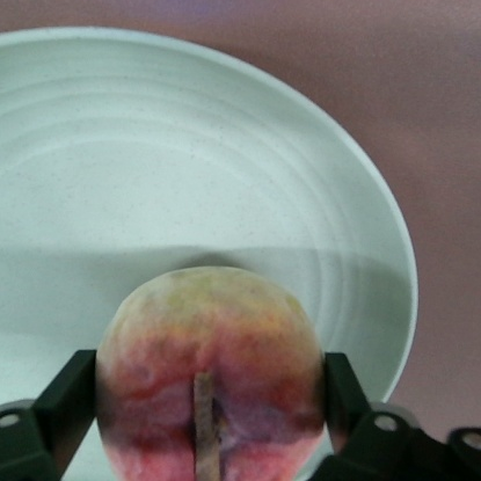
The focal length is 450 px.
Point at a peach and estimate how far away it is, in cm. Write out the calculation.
Position in the image: (211, 356)
Edge pixels: (96, 373), (322, 373)
Size in pixels = 322 − 96 = 226 px
Physical size ≈ 6.8 cm
Distance from the camera = focal length × physical size / size in pixels = 450 × 6.8 / 226 = 13.5 cm
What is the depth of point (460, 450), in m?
0.097
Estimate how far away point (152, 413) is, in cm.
12.4
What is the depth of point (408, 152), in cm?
17.0
